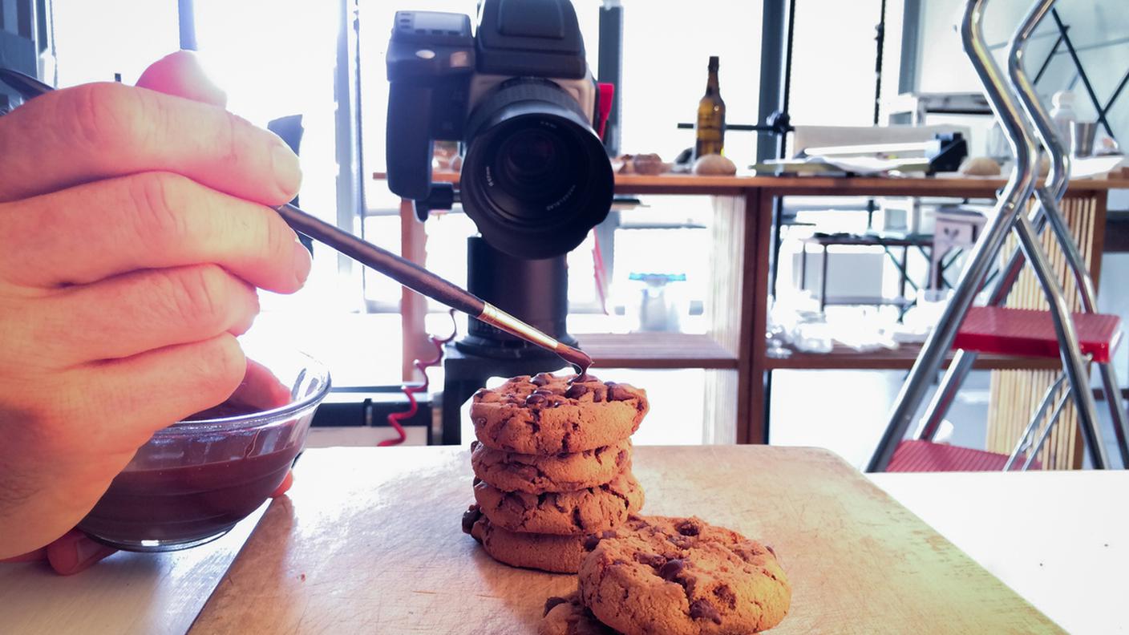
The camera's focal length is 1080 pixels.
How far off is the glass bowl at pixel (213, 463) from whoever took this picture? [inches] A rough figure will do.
About 15 in.

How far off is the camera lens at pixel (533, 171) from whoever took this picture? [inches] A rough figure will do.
About 23 in.

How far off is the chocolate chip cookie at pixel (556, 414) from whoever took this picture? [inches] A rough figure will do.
About 17 in.

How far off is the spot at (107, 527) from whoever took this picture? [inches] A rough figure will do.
About 15 in.

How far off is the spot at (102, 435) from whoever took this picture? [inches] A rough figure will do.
About 12 in.

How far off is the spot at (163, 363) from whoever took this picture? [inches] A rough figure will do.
About 12 in.

